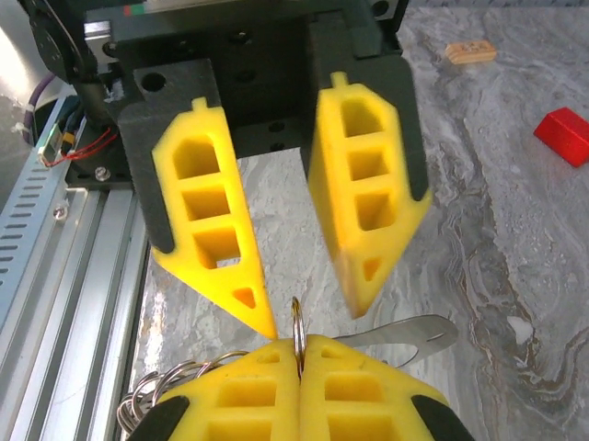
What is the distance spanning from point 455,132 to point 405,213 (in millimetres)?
357

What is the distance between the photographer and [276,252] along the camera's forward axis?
30.7 centimetres

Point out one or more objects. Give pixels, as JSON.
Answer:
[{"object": "keyring", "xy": [297, 317]}]

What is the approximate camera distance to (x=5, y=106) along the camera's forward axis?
1.305 ft

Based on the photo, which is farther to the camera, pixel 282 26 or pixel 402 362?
pixel 402 362

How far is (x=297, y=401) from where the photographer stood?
62 millimetres

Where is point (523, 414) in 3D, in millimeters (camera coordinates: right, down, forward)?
(155, 132, 242)

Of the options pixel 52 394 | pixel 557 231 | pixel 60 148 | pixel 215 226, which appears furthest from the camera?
pixel 60 148

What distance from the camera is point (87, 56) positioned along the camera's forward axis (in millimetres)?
282

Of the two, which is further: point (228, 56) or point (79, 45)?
point (79, 45)

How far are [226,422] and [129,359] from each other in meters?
0.233

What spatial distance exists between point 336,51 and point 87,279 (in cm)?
27.8

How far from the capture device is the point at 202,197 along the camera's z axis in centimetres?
9.4

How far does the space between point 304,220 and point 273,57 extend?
8.88 inches

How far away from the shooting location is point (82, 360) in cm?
25.2

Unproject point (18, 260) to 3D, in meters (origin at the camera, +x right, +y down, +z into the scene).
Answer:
(-0.228, 0.033, 0.293)

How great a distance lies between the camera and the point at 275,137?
5.65 inches

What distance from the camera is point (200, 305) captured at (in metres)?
0.277
